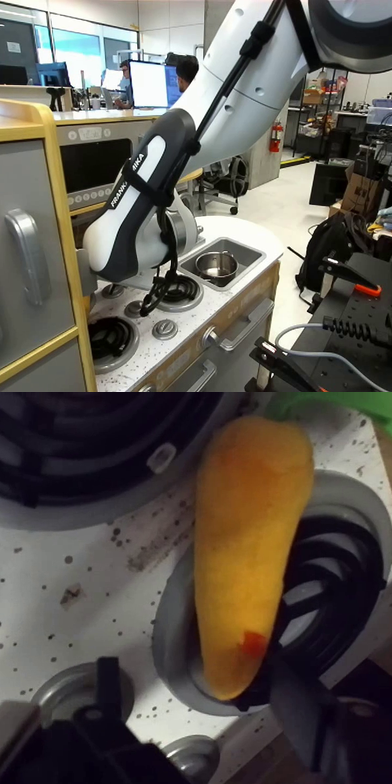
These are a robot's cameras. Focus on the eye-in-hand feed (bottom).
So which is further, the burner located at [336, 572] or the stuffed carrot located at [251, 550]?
the burner
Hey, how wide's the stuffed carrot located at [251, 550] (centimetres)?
3.3 cm
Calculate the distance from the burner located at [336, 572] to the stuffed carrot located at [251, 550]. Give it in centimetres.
9.0 cm
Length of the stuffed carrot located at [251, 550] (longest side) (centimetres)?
9.7 cm
